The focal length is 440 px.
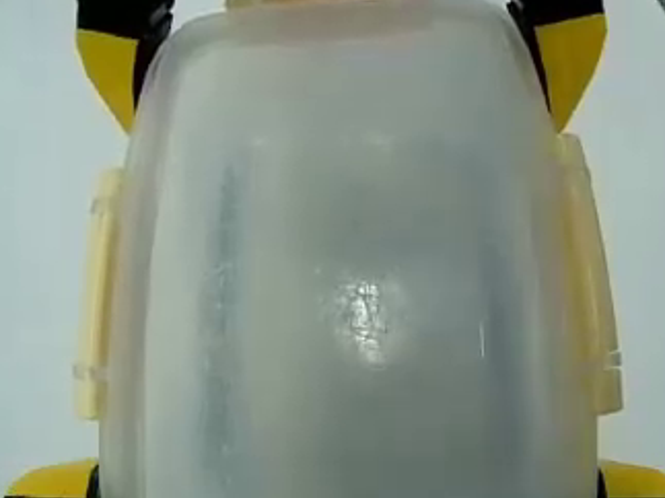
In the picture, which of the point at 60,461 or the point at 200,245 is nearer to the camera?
the point at 200,245

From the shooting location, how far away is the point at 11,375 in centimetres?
16.9

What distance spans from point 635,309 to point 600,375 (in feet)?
0.292

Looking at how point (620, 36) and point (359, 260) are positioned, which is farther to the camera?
point (620, 36)

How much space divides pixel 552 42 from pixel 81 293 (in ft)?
0.667

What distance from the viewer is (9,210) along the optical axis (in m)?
0.199

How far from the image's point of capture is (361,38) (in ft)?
0.354

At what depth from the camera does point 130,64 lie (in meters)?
0.108

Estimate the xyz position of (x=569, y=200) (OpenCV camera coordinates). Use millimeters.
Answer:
(53, -11, 88)

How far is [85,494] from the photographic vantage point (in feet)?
0.238

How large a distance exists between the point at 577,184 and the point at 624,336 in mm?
88

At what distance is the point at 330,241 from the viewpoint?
0.314 feet

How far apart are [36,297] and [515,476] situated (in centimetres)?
21.3

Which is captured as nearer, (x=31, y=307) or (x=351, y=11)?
(x=351, y=11)

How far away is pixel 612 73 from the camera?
0.574 ft

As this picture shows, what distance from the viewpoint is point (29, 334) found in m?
0.173

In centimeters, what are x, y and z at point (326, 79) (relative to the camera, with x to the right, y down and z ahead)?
(-0.2, -4.4, 10.7)
